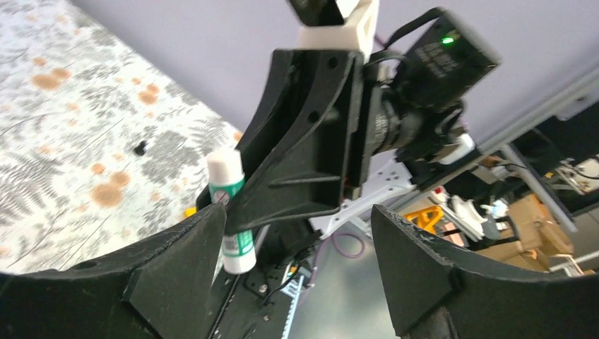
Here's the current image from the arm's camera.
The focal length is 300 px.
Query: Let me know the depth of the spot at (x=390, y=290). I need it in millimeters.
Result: Approximately 119 millimeters
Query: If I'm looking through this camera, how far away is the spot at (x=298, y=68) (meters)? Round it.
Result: Approximately 0.21 meters
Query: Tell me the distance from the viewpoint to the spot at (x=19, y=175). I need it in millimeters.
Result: Approximately 456 millimeters
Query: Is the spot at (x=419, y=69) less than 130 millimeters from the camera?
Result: No
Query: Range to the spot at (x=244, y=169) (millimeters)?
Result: Approximately 191 millimeters
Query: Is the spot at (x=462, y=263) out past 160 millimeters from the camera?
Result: No
